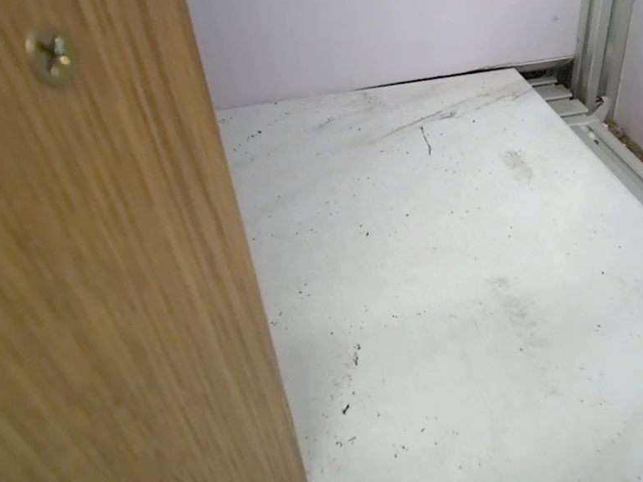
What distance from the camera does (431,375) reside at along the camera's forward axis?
0.780 ft

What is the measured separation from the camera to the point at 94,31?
0.094 m

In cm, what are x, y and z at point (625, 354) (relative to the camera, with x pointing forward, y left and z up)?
(23.0, -13.7, -4.8)

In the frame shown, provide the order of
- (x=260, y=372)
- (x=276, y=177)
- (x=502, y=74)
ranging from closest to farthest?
(x=260, y=372)
(x=276, y=177)
(x=502, y=74)

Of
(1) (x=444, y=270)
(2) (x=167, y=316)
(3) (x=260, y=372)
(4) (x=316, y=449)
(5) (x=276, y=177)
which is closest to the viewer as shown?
(2) (x=167, y=316)

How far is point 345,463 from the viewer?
0.213 meters

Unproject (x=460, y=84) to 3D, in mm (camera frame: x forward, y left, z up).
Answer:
(448, -116, 119)

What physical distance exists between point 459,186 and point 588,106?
0.203 meters

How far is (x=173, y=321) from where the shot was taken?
118 mm

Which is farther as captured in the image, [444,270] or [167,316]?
[444,270]

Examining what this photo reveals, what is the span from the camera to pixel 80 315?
0.308 feet

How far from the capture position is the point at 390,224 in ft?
1.059

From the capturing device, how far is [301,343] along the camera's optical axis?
0.865 feet

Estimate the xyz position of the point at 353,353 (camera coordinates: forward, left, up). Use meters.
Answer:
(0.254, -0.016, -0.048)

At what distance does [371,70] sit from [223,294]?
1.184 feet

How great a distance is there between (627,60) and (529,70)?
0.266 feet

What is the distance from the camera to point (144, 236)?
0.353 feet

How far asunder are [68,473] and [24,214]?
0.038 m

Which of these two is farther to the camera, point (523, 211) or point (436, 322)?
point (523, 211)

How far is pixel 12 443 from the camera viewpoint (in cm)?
8.4

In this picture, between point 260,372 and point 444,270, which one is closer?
point 260,372

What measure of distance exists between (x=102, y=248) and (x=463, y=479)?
158 millimetres

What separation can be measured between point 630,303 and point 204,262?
21.9 cm
